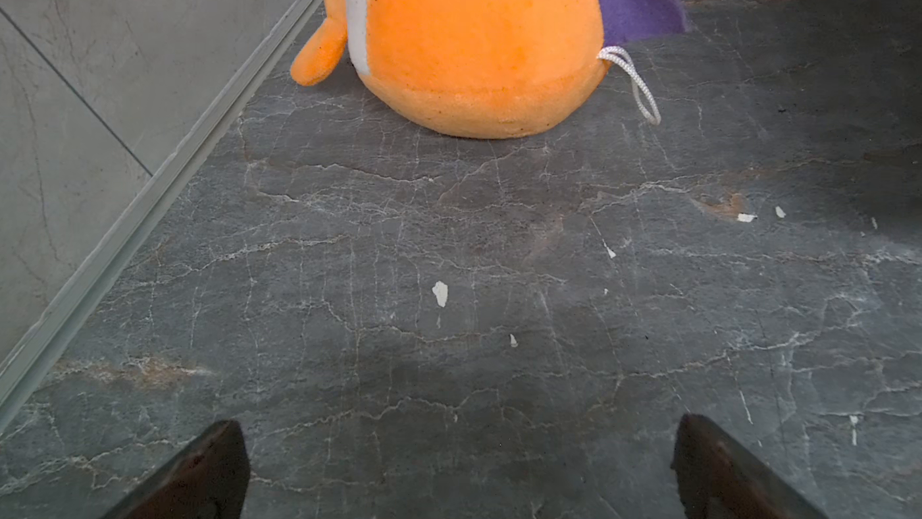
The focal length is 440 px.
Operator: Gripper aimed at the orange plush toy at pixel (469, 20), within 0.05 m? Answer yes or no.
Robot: no
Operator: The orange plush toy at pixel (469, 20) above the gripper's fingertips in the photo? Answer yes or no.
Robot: yes
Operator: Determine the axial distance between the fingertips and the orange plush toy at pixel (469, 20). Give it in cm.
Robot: 10.0 cm
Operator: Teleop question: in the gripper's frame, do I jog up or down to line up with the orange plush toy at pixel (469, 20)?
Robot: up
